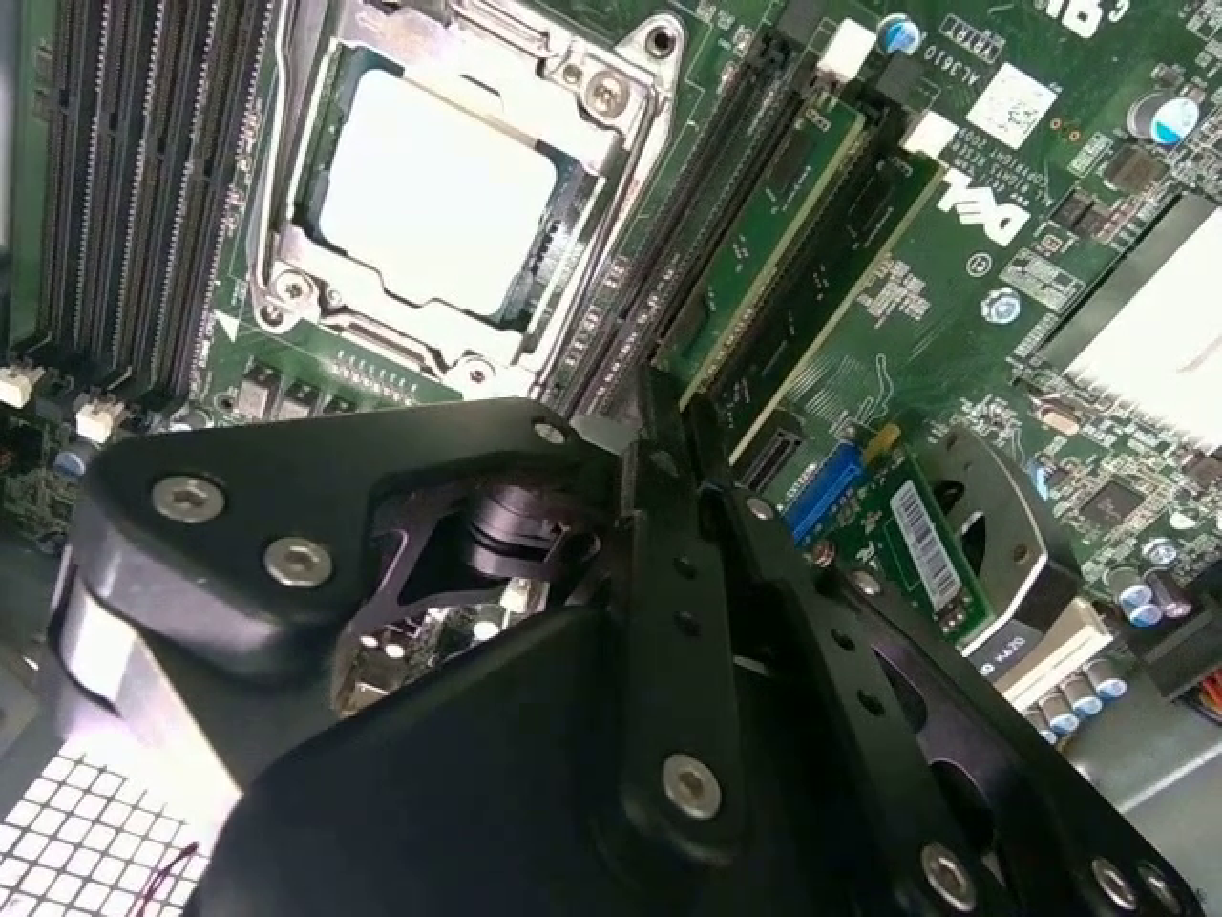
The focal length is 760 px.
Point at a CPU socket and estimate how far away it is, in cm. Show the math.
Position in the image: (482, 144)
Opposite edges: (302, 128), (623, 221)
Apparent span = √((623 - 302)² + (221 - 128)²) = 334 px
Actual span ≈ 6.9 cm
Distance from the camera = focal length · actual span / apparent span = 760 · 6.9 / 334 = 15.7 cm
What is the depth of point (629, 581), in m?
0.087
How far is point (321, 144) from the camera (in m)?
0.156
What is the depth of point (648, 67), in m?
0.146
